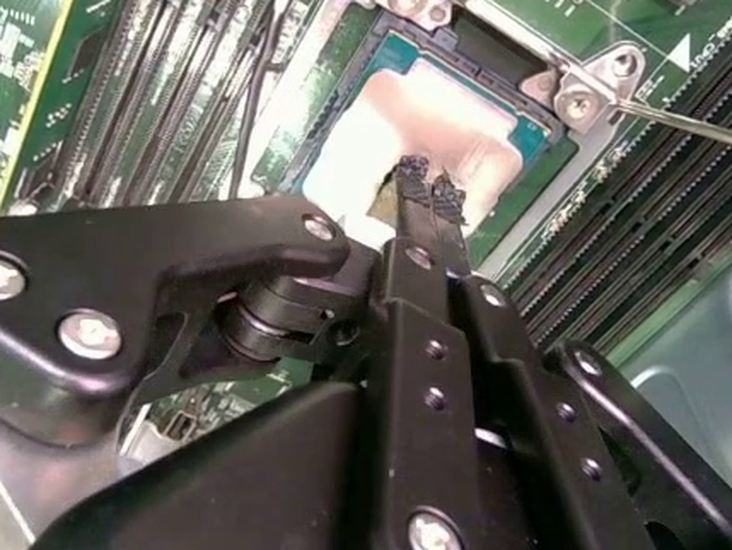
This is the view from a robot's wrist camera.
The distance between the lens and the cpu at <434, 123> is 157 mm.
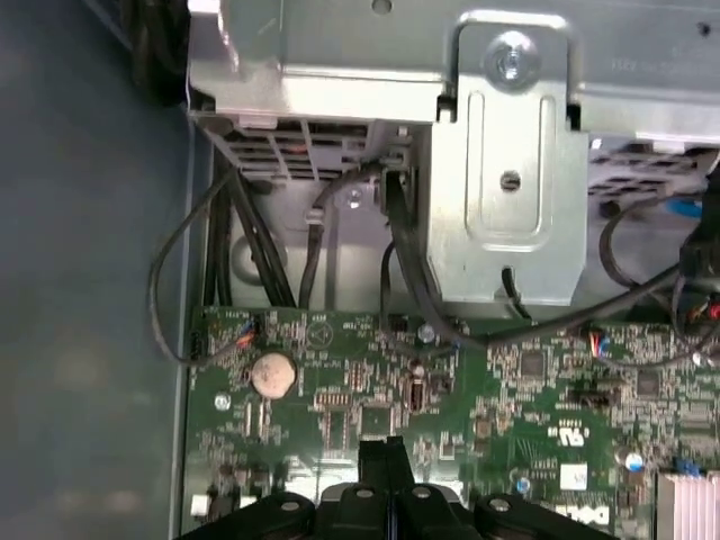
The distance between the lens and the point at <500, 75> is 133 mm.
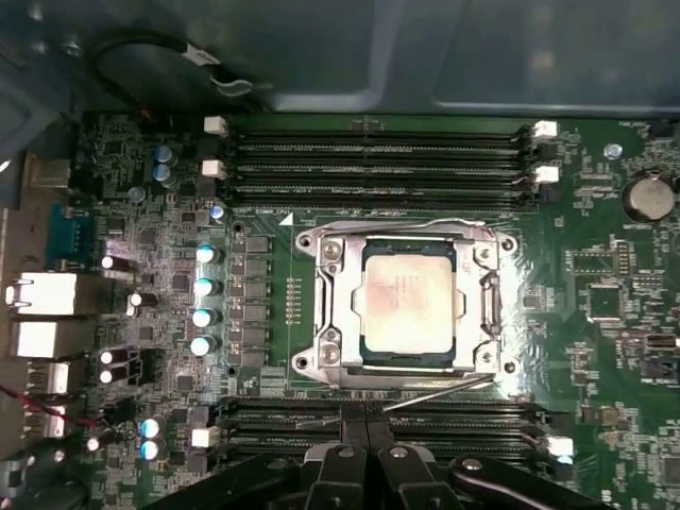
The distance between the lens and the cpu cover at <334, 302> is 189 mm.
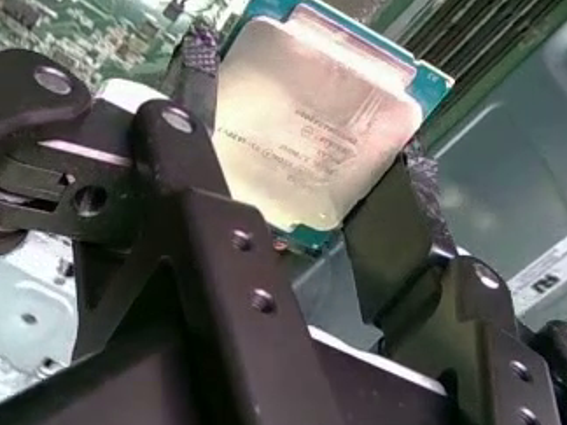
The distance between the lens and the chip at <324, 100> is 141 mm.
